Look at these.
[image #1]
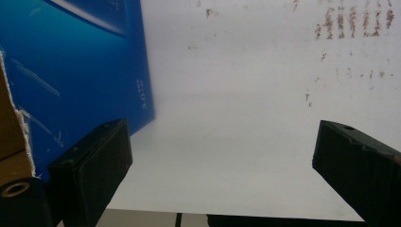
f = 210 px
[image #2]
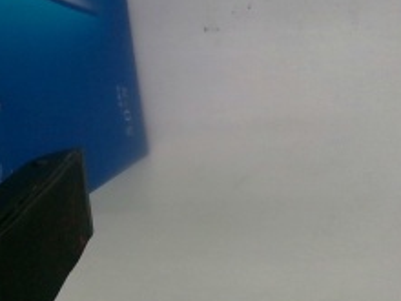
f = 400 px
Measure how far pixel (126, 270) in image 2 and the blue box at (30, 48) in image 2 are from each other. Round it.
approximately 21 cm
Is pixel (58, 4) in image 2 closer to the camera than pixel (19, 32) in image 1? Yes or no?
no
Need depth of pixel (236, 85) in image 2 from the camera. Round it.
approximately 26 cm
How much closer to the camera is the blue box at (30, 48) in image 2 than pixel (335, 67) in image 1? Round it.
6 cm
